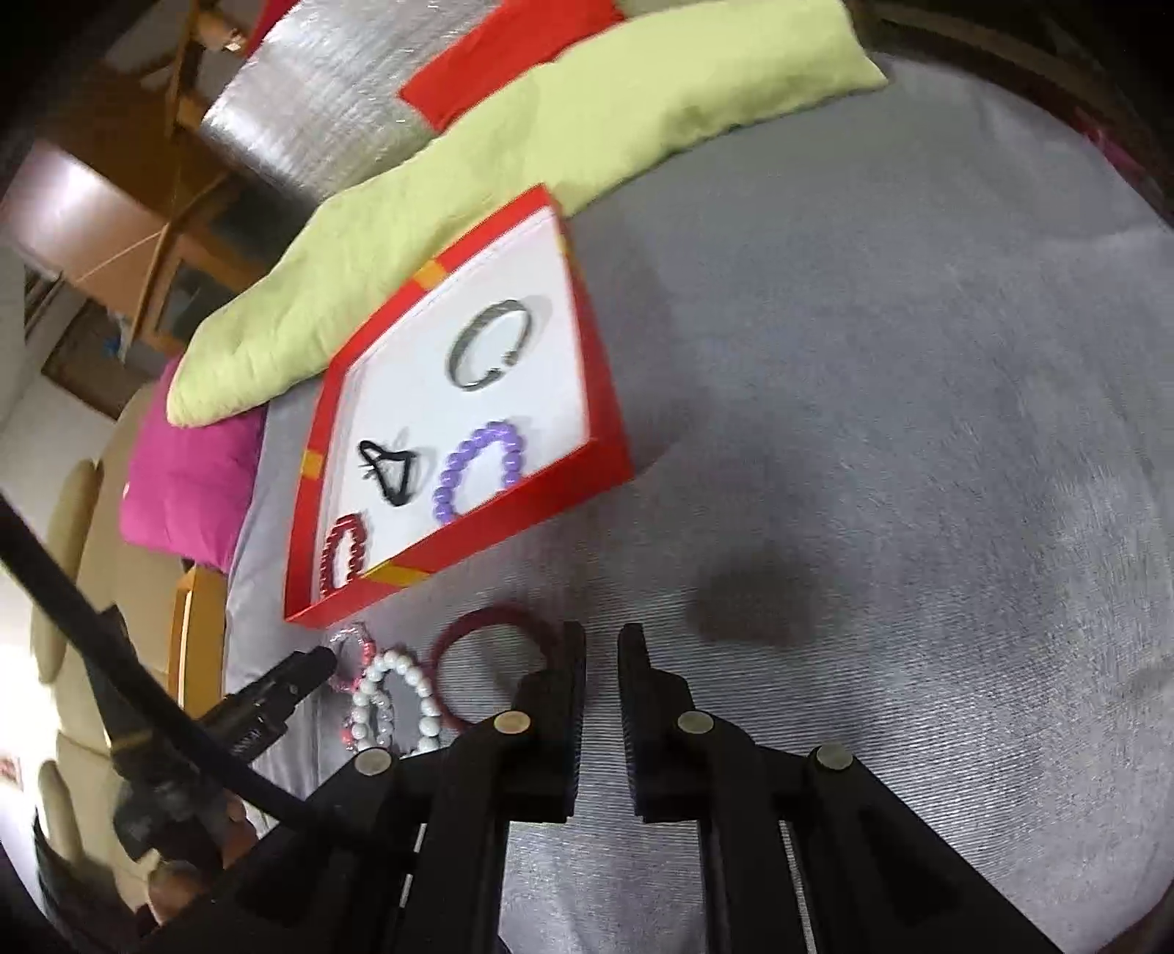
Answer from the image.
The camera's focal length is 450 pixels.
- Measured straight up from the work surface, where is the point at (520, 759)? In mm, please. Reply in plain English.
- Its height is 72mm.
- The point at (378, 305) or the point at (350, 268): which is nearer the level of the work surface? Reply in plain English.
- The point at (378, 305) is lower.
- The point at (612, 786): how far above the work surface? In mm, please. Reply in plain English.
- Its height is 0mm.
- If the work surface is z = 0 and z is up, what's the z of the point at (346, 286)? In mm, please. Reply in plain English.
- It's 62mm up.
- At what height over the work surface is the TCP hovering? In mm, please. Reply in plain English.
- The drop is 24mm.
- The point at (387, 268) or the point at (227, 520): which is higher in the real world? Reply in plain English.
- It's the point at (387, 268).
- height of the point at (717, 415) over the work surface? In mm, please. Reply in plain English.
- It's 0mm up.
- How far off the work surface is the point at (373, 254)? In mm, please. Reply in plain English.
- It's 64mm up.
